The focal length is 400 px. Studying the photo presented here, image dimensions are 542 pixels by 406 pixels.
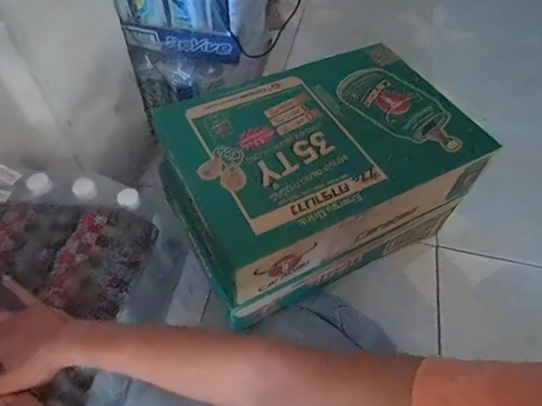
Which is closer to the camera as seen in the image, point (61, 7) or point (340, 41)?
point (61, 7)

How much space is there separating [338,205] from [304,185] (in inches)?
1.96

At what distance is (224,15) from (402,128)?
0.34 m

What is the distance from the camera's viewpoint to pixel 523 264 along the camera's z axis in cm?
77.3

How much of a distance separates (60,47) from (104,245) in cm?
29.0

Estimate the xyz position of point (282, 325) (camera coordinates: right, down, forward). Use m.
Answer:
(0.016, 0.173, 0.566)

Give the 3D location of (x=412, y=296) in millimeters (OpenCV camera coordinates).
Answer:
(289, 190, 817)

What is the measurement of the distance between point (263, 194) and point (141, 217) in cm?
17.7

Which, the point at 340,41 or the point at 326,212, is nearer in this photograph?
the point at 326,212

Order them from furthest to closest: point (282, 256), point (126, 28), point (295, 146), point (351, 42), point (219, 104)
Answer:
point (351, 42)
point (126, 28)
point (219, 104)
point (295, 146)
point (282, 256)

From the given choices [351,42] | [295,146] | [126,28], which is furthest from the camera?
[351,42]

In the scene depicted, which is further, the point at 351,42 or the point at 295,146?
the point at 351,42

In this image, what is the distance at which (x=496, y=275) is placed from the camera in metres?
0.79

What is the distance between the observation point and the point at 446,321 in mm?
801

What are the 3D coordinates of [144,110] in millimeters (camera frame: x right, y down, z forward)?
(-257, -189, 813)

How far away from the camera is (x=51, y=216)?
50.9cm

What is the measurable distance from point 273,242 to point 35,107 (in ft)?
1.25

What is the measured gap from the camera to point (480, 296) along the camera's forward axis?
0.79 metres

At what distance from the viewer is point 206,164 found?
19.84 inches

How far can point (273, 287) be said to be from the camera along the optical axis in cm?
50.7

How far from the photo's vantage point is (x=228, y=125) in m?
0.54

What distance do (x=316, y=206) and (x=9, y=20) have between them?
1.360 ft

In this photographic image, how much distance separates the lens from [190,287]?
71.2 cm
